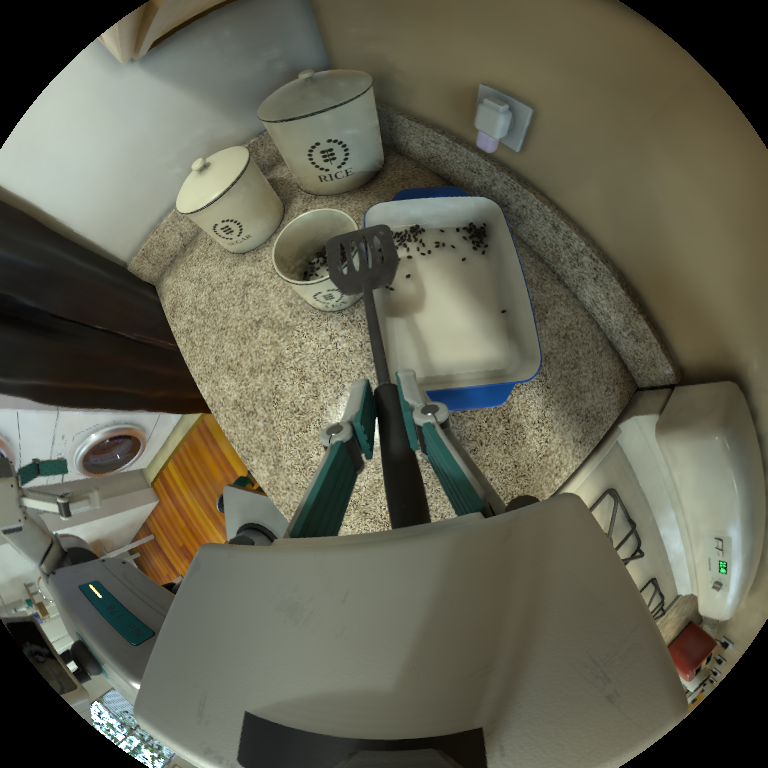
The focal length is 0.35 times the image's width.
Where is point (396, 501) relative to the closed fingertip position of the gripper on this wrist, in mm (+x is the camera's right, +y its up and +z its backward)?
(6, -59, 20)

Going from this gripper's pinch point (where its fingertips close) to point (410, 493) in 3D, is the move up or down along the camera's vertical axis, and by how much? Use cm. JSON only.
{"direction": "down", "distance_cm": 5.4}

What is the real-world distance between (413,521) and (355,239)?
0.922 ft

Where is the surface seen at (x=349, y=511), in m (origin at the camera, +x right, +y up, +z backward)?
(-0.053, -0.196, -0.383)

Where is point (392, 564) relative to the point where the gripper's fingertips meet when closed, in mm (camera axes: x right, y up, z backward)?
(0, -22, 130)

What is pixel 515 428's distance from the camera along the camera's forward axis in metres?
0.366

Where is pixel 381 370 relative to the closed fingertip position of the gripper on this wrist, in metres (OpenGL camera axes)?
(-0.003, 0.021, -0.018)

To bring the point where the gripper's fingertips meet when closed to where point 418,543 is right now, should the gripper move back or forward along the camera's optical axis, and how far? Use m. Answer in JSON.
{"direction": "back", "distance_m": 0.126}

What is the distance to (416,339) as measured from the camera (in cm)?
38.6

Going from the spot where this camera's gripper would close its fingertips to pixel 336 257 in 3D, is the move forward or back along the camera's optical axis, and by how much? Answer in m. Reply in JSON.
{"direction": "forward", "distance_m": 0.097}

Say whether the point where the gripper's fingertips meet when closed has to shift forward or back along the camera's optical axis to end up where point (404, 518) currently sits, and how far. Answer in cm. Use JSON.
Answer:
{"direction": "back", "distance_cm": 2.5}

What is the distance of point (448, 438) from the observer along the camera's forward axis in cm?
11.2

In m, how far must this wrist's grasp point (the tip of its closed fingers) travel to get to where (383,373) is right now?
0.026

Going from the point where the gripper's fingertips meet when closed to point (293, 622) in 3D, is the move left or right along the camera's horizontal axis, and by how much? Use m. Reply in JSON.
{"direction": "left", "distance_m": 0.018}

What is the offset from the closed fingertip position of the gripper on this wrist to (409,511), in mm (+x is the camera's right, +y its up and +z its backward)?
(14, -64, 24)

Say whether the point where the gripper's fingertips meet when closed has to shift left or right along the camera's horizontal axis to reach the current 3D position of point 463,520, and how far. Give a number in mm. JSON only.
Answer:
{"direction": "right", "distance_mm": 16}

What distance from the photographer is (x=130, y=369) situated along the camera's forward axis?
0.554m

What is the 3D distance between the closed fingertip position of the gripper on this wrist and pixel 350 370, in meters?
0.235
